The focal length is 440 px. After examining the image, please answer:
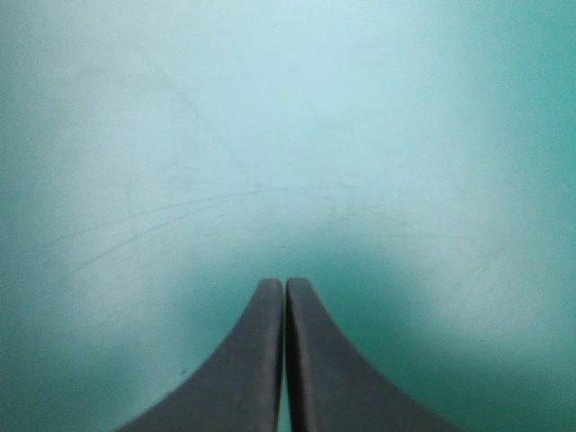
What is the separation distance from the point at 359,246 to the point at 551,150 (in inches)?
11.12

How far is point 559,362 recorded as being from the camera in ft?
1.348

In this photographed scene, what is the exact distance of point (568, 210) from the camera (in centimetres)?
47.9

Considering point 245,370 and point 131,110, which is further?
point 131,110

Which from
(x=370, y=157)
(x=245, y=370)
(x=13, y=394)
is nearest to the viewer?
(x=245, y=370)

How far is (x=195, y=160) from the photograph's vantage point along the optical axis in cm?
32.7

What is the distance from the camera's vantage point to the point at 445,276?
1.270 ft

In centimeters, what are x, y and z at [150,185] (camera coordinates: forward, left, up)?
(30.8, 9.2, 0.6)

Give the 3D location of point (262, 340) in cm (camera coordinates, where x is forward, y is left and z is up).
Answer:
(8.5, 0.4, -2.8)

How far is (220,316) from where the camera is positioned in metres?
0.300

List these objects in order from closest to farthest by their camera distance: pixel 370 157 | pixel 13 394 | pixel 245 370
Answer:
pixel 245 370 → pixel 13 394 → pixel 370 157

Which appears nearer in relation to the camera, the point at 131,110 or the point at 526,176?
the point at 131,110

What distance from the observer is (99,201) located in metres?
0.292

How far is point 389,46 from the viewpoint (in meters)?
0.442

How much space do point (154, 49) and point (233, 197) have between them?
0.419ft

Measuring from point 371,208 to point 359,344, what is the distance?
0.362ft

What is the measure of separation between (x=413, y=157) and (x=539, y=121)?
0.635ft

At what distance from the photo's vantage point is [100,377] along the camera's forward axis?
0.262 m

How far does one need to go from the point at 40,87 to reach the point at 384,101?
28.3 centimetres

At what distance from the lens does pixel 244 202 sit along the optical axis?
1.090 feet

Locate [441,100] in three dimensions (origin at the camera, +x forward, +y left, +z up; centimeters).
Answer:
(45.0, -15.8, 9.4)

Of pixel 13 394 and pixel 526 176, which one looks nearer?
pixel 13 394

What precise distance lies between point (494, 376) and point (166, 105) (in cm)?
34.5
